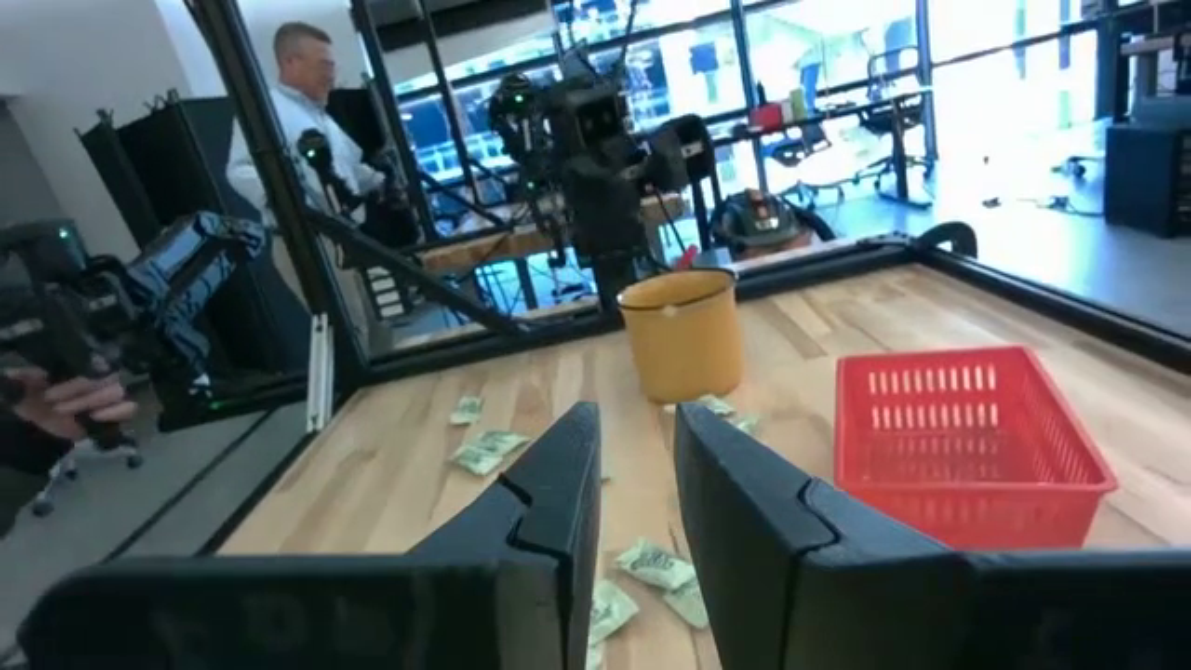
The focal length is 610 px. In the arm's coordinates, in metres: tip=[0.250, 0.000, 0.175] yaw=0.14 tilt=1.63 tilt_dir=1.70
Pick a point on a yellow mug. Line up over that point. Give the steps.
Yellow mug: pixel (680, 335)
Spot straight below the gripper: below the image
Error right in the image ≈ 0.033 m
Error up in the image ≈ 0.400 m
Image right, in the arm's axes = (cos(yaw), sin(yaw)) = (cos(0.14), sin(0.14)) = (0.990, 0.140)
Image up, in the arm's axes = (-sin(yaw), cos(yaw)) = (-0.140, 0.990)
Move = error right × image right + error up × image up = 0.033 × (0.990, 0.140) + 0.400 × (-0.140, 0.990) = (-0.023, 0.401) m
New position = tip + move = (0.250, 0.000) + (-0.023, 0.401) = (0.227, 0.401) m
Length of the move = √((-0.023)² + 0.401²) = 0.402 m
Lined up before moving (within 0.02 m)? 0.402 ≥ 0.02, so no
